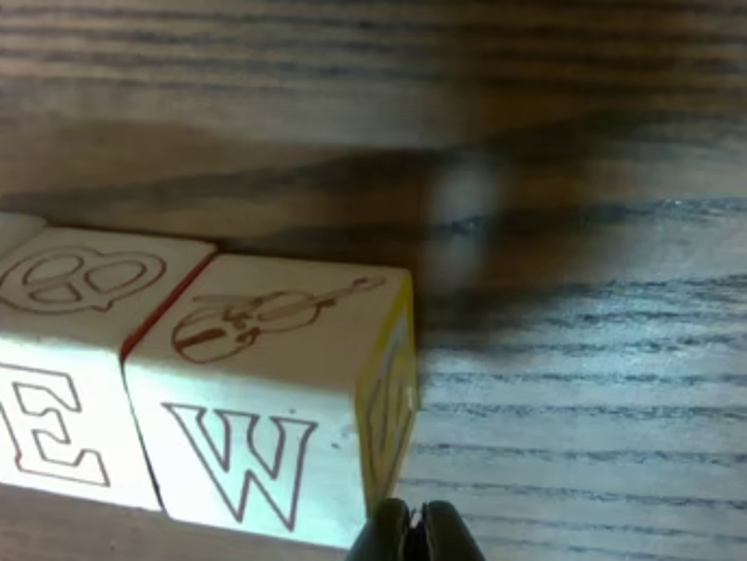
Operator: Ignore everything else; how wide is the violin block at pixel (271, 371)? (in centimeters)
Robot: 4.0 cm
